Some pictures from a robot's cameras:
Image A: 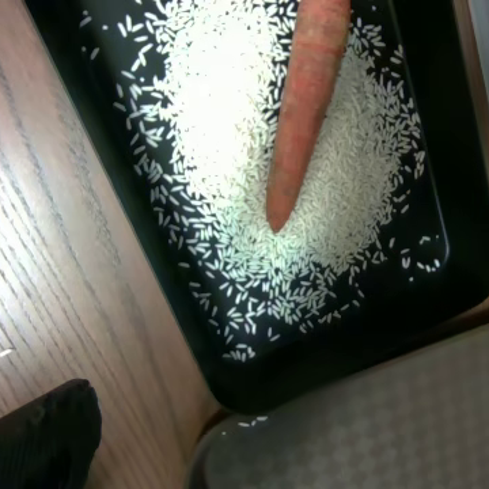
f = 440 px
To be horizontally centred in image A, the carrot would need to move left.
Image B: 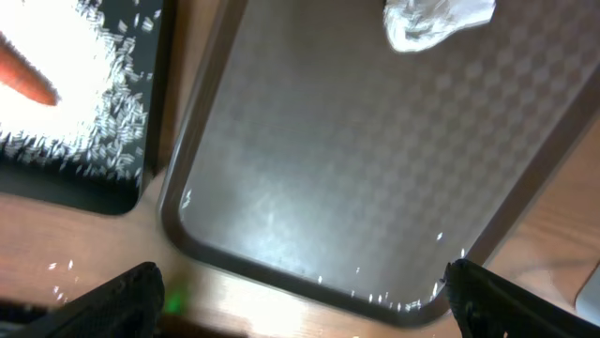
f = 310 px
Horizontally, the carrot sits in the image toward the left.
